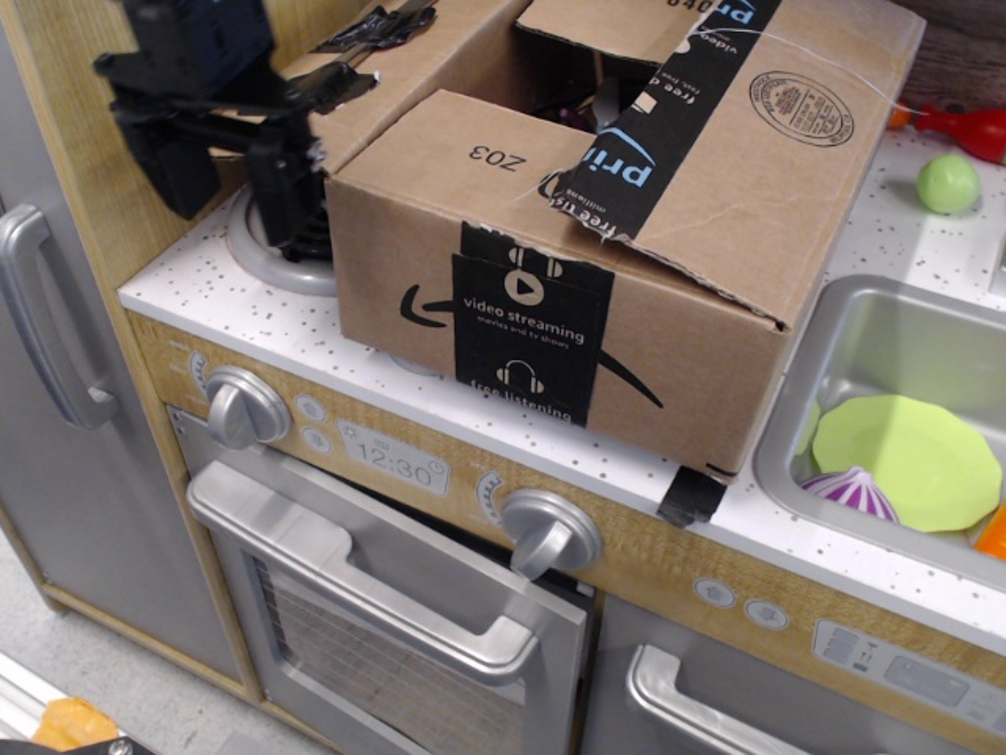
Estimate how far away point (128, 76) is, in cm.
37.9
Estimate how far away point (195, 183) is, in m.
0.42
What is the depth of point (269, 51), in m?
0.38
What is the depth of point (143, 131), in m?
0.39
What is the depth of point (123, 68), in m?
0.38
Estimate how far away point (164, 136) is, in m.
0.40
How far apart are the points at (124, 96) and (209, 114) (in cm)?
3.6
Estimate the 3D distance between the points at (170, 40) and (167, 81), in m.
0.02
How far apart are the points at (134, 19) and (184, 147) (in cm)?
7.2
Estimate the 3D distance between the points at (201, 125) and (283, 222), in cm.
5.0
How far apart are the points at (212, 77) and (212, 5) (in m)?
0.03
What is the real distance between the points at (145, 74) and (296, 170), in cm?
7.0
